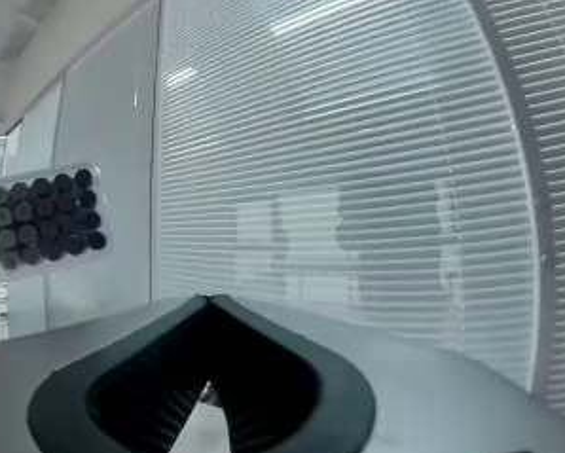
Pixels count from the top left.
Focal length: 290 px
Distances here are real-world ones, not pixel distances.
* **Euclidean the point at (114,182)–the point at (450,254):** 114.5 cm
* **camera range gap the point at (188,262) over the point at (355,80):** 23.5 cm
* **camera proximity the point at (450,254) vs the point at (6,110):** The point at (450,254)
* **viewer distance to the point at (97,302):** 110.6 cm
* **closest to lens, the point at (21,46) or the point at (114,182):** The point at (114,182)
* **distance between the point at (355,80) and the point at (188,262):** 69.6 cm
